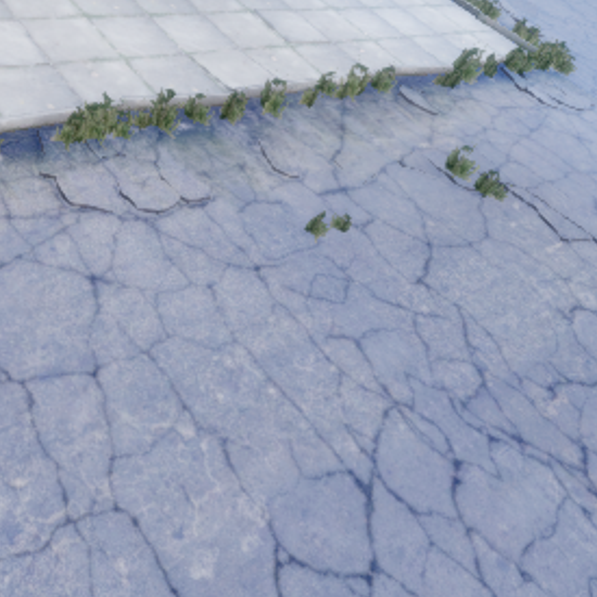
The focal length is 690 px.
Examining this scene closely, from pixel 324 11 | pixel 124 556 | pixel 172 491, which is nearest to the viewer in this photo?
pixel 124 556

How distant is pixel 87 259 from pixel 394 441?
113 inches

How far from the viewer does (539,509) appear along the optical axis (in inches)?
242

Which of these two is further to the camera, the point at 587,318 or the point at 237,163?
the point at 587,318

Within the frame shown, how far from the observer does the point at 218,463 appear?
16.8ft

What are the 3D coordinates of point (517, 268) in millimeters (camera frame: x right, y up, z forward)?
(2407, 426, 8407)

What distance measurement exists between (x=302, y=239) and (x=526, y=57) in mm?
7834

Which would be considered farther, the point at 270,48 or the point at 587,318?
the point at 270,48

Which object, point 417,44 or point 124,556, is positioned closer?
point 124,556

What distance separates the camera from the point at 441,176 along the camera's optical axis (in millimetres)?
9160

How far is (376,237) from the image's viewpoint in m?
7.70

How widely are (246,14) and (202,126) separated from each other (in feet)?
11.7

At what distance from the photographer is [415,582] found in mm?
5236

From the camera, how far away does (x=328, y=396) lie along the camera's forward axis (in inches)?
235

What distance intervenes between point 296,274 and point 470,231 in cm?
273

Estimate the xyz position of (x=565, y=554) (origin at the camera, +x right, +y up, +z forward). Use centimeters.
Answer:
(190, -181, 596)

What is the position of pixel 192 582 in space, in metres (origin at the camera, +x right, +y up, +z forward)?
(-0.68, -1.68, 4.53)

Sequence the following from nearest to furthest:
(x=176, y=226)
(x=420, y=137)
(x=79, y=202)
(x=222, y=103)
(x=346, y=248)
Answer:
(x=79, y=202) → (x=176, y=226) → (x=346, y=248) → (x=222, y=103) → (x=420, y=137)

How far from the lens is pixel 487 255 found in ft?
27.4

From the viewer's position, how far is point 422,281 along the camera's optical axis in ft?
24.7

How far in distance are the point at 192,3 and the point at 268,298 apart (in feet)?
19.0

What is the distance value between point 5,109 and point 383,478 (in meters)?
4.90

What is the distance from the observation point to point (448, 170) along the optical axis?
9.27m
